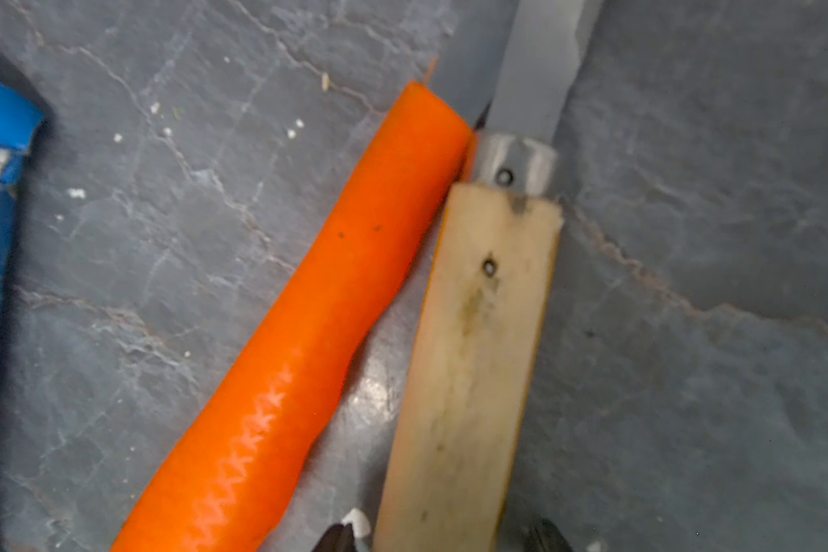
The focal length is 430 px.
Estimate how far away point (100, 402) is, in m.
0.109
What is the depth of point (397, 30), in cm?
8.4
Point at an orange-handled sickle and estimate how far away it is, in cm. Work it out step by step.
Location: (215, 500)
Endpoints: (224, 379), (320, 432)
Size in pixels = √((320 − 224)² + (432 − 379)²) = 110 px
True size ≈ 2.1 cm
Depth = focal length × true size ÷ size in pixels = 430 × 2.1 ÷ 110 = 8.2 cm
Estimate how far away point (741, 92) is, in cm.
7.7
